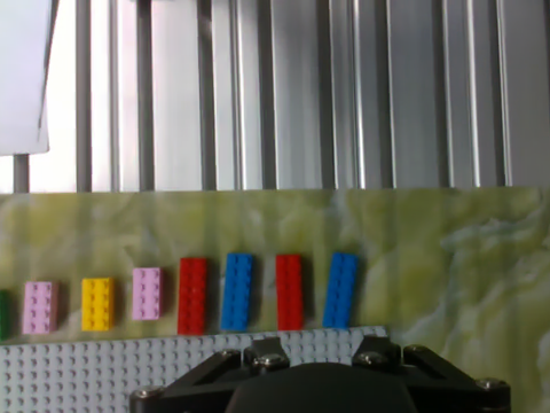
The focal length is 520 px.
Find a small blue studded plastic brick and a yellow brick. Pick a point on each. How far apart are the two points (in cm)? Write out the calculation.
Small blue studded plastic brick: at (344, 265), depth ~ 33.4 cm
Yellow brick: at (96, 299), depth ~ 32.3 cm
Gap in the image plane ~ 15.5 cm
Depth gap = 33.4 - 32.3 = 1.1 cm
Distance = sqrt(gap in the image plane**2 + depth gap**2) = sqrt(15.5**2 + 1.1**2) = 15.5 cm
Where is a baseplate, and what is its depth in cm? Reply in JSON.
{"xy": [69, 378], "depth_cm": 32.5}
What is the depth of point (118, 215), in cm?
33.6
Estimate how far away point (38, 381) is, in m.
0.32
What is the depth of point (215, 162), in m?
0.34
